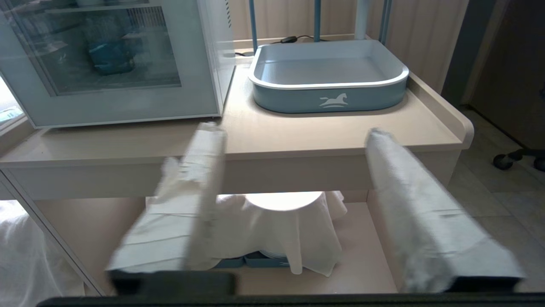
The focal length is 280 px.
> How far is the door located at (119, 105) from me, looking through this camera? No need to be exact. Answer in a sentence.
The camera is 53 centimeters from the door located at (119, 105).
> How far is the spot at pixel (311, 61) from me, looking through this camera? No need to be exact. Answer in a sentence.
The camera is 82 centimeters from the spot at pixel (311, 61).
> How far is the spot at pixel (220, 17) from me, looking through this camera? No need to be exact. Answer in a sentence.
The camera is 58 centimeters from the spot at pixel (220, 17).
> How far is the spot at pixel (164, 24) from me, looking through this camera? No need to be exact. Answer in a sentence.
The camera is 46 centimeters from the spot at pixel (164, 24).
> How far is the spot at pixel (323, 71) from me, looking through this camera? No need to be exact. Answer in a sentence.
The camera is 76 centimeters from the spot at pixel (323, 71).
